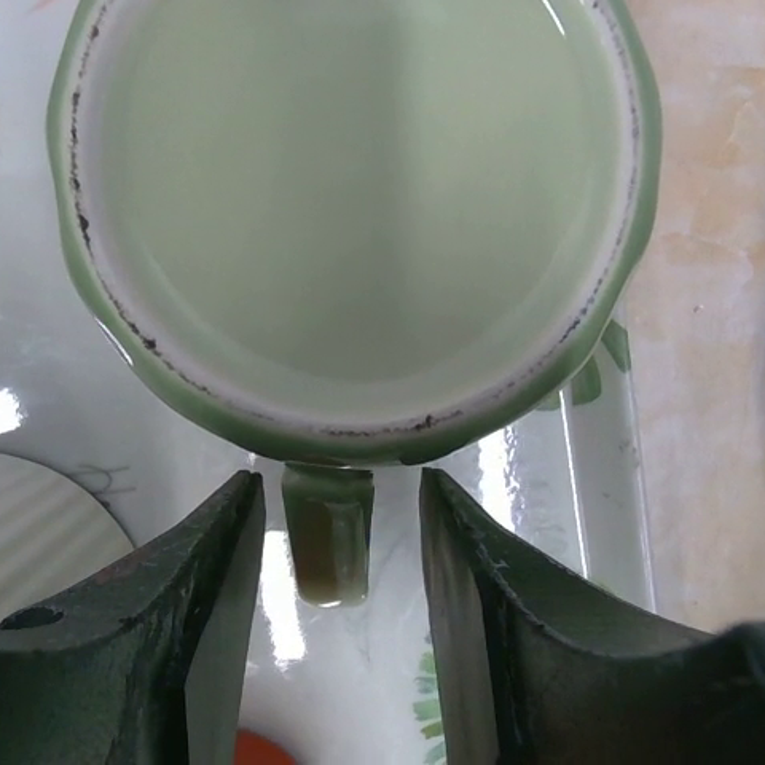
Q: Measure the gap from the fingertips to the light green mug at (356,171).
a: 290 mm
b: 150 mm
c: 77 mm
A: c
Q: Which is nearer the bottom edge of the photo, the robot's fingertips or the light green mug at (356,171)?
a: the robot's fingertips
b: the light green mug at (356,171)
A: a
